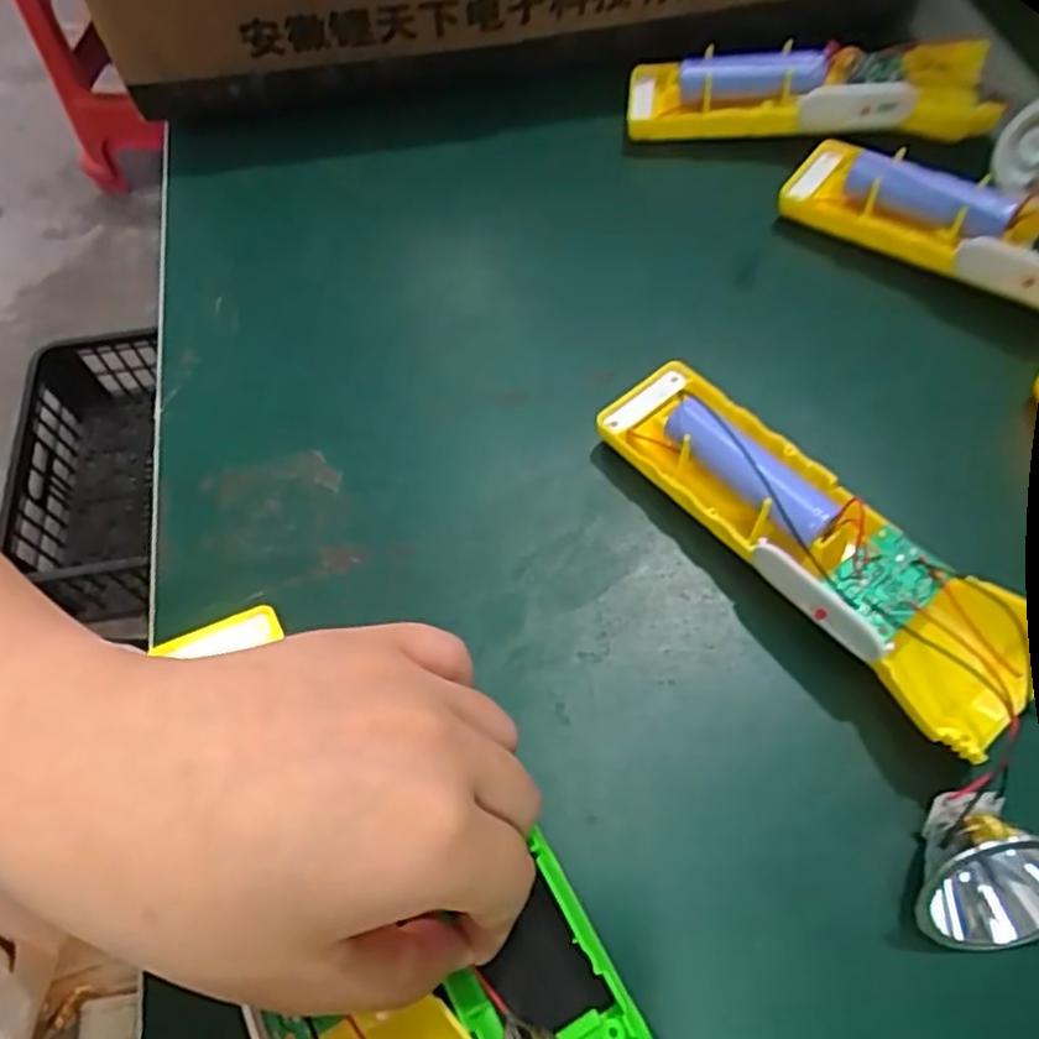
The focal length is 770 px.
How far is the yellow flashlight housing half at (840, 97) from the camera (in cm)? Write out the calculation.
Edge pixels: (626, 104), (1006, 107)
Real span ~ 17.4 cm
Span in pixels = sqrt((1006 - 626)**2 + (107 - 104)**2) = 380 px
Distance = focal length * real span / span in pixels = 770 * 17.4 / 380 = 35.3 cm
